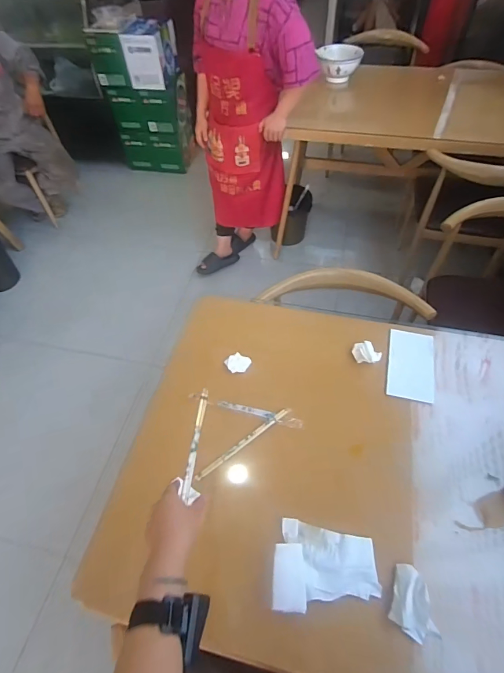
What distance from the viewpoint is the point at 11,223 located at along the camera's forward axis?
6.940 ft

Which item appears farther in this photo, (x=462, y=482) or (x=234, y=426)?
(x=462, y=482)

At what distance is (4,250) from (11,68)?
0.85 metres

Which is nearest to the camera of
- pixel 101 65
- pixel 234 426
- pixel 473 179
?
pixel 234 426

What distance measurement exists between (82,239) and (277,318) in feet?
6.34

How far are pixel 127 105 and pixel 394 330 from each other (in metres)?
2.15

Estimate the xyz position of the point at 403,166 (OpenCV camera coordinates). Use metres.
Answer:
(0.727, -0.814, 1.805)

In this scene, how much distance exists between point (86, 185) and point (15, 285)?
0.71 meters

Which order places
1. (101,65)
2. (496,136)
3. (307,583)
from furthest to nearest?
(101,65), (496,136), (307,583)

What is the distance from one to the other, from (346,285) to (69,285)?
191.1cm

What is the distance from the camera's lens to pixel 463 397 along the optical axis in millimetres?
1828

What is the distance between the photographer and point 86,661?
1207 millimetres

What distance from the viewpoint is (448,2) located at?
1.81 m

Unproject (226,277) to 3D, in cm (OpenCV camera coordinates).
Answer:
(-13.6, -31.7, 202.9)

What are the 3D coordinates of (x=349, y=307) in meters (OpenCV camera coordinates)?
(0.450, -0.136, 1.742)

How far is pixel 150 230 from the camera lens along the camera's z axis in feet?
7.95

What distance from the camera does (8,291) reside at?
80.85 inches

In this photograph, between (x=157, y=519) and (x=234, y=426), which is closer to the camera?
(x=157, y=519)

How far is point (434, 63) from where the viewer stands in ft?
6.57

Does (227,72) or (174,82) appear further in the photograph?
(174,82)

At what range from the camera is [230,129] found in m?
1.49

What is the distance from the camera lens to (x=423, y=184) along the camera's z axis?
1667 mm

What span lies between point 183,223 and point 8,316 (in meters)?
1.15
